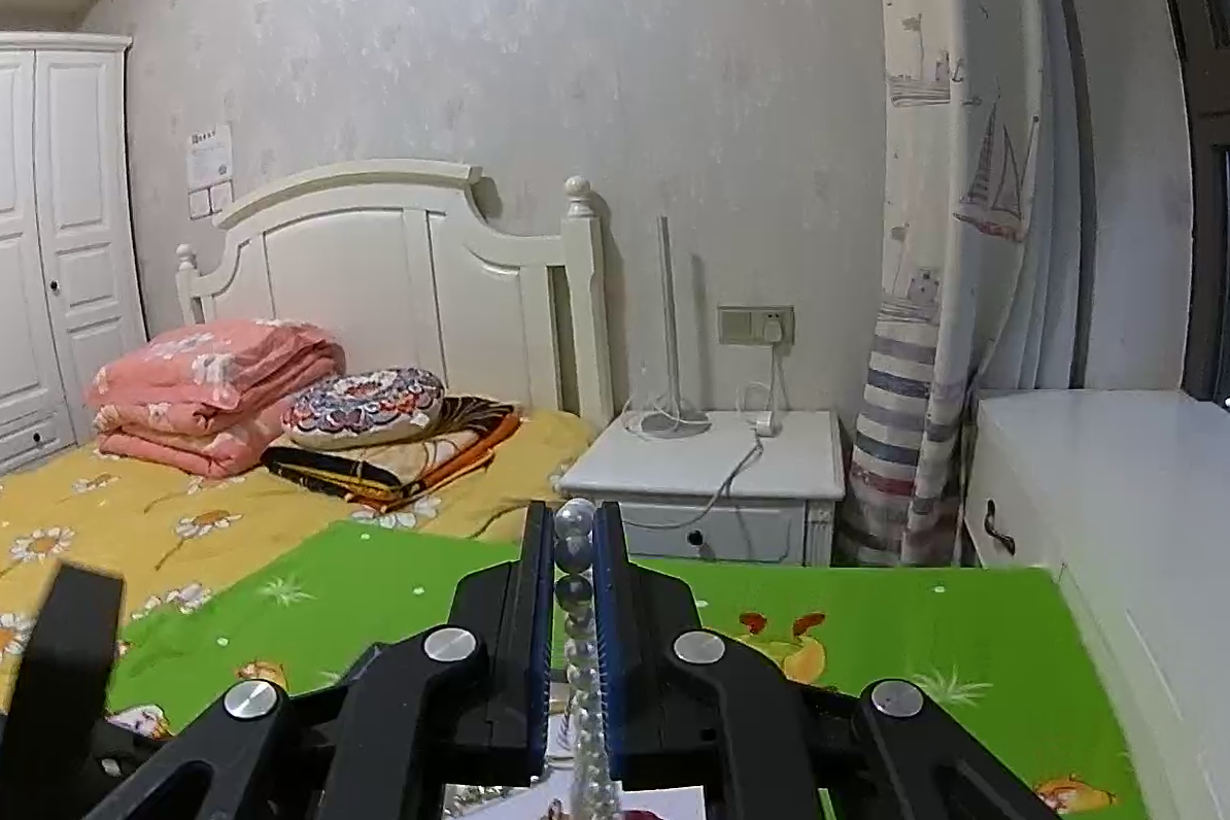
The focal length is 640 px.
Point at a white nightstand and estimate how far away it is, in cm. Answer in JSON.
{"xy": [773, 515], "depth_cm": 106.4}
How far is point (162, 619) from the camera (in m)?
0.572
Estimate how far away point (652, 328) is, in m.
1.490
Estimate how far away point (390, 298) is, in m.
1.684
